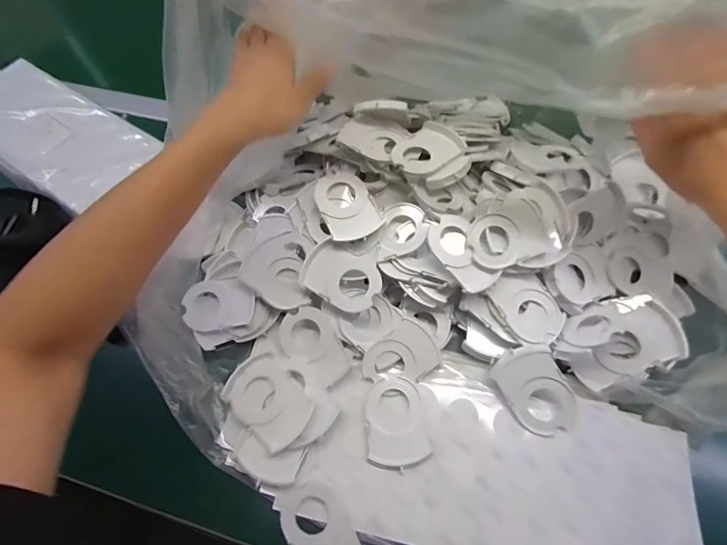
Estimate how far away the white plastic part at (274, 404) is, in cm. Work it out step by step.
Edge pixels: (237, 368), (298, 437)
Real size ≈ 8.7 cm
Size in the image = √((298 − 237)² + (437 − 368)²) = 92 px
Focal length ≈ 390 px
Distance = focal length × real size ÷ size in the image = 390 × 8.7 ÷ 92 = 36.9 cm
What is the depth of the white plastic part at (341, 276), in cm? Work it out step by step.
Edge pixels: (304, 264), (381, 290)
Real size ≈ 8.1 cm
Size in the image = √((381 − 304)² + (290 − 264)²) = 81 px
Distance = focal length × real size ÷ size in the image = 390 × 8.1 ÷ 81 = 39.0 cm
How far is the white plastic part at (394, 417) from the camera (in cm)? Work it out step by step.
Edge pixels: (398, 377), (398, 468)
Real size ≈ 8.5 cm
Size in the image = 468 − 377 = 91 px
Distance = focal length × real size ÷ size in the image = 390 × 8.5 ÷ 91 = 36.4 cm
